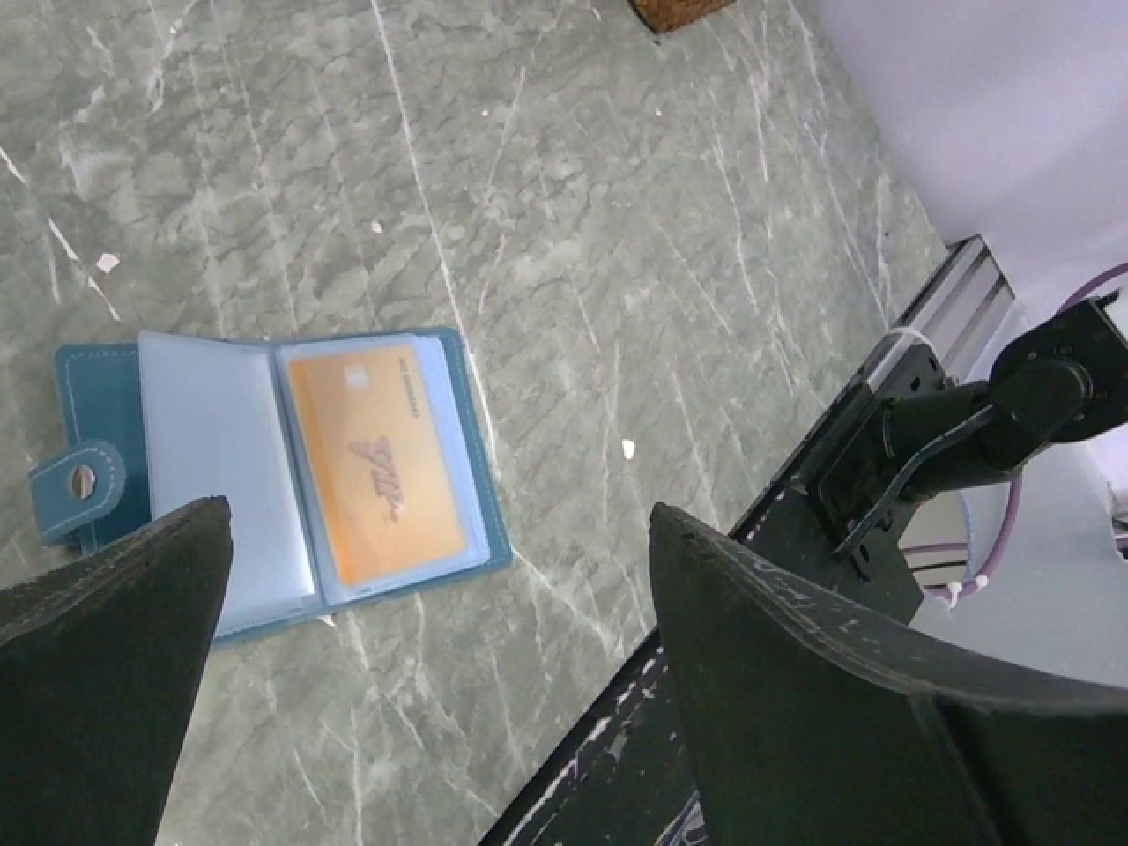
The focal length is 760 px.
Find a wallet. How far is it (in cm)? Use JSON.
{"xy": [318, 430], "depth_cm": 27.9}
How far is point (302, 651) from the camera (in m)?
0.271
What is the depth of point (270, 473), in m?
0.268
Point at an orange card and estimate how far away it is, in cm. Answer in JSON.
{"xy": [379, 471], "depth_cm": 28.9}
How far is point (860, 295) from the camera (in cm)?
53.1
